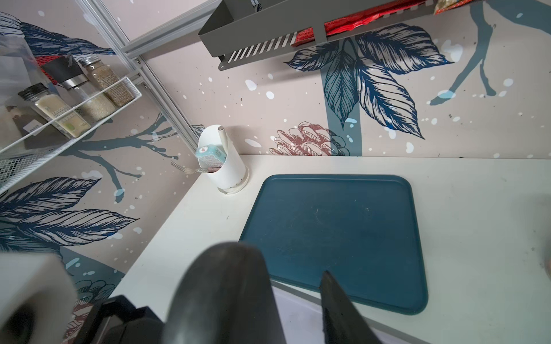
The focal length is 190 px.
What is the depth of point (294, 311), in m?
0.36
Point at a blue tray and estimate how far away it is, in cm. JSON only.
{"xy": [343, 232], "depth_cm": 42.0}
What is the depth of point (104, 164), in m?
0.56
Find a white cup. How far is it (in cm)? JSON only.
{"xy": [227, 175], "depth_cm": 57.3}
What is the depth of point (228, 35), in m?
0.29
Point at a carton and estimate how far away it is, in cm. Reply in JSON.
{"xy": [209, 155], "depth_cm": 55.9}
